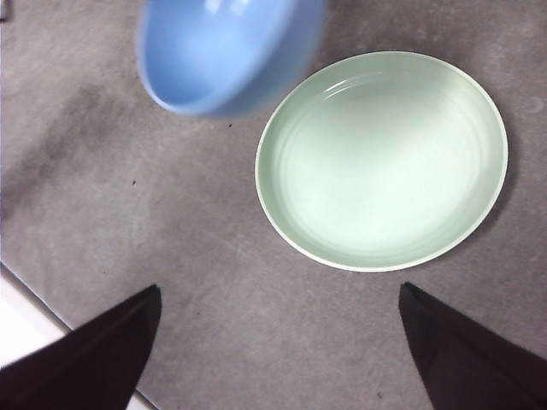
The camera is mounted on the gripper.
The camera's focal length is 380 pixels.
Operator: Is the green plate at (382, 154) farther left than the robot hand?
A: No
B: Yes
Robot: A: No
Operator: Name the horizontal side of the gripper, as seen in the picture, where the blue bowl at (215, 57) is.
A: right
B: left
Robot: B: left
Operator: To drag the green plate at (382, 154) across to the blue bowl at (215, 57), does it go up or down in the image?
A: up
B: down
Robot: A: up
